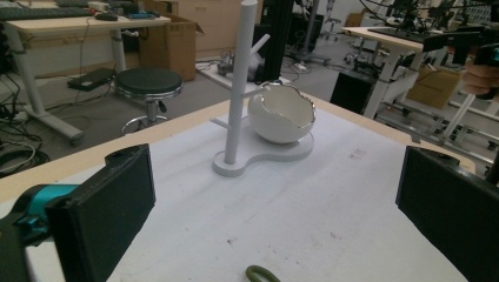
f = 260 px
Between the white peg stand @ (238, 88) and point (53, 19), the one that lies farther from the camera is point (53, 19).
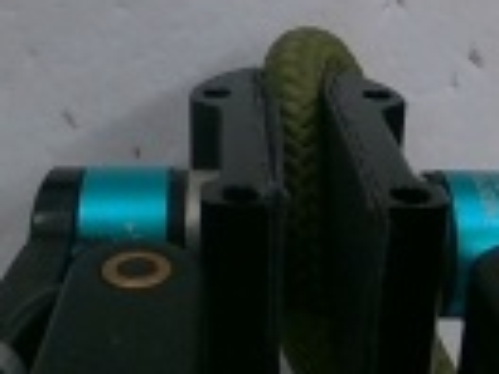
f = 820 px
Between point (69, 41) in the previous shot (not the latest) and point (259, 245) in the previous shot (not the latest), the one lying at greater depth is point (69, 41) in the previous shot (not the latest).
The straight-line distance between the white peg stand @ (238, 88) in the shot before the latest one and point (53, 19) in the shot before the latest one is one hundred forty-six centimetres.
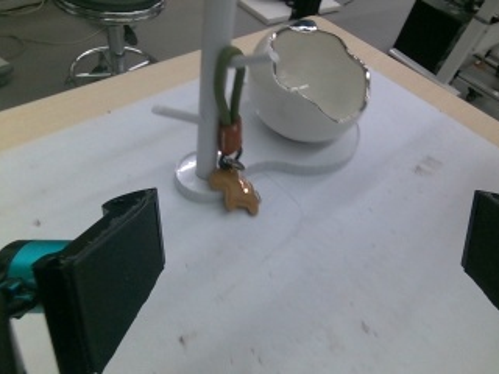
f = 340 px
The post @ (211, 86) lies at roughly twenty-five centimetres from the camera.
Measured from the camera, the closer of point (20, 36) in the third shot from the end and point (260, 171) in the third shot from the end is point (260, 171) in the third shot from the end.
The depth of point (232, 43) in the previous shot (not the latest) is twelve centimetres.
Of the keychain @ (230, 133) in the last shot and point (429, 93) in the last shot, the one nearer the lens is the keychain @ (230, 133) in the last shot.
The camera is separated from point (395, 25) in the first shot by one hundred ninety-three centimetres.
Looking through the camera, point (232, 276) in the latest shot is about twenty-nine centimetres away.
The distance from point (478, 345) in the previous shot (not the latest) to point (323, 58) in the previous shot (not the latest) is four centimetres.
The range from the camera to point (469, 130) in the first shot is two hundred eleven centimetres.
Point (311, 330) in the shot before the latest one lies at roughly nine centimetres from the camera.
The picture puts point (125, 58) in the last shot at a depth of one hundred thirty-two centimetres.
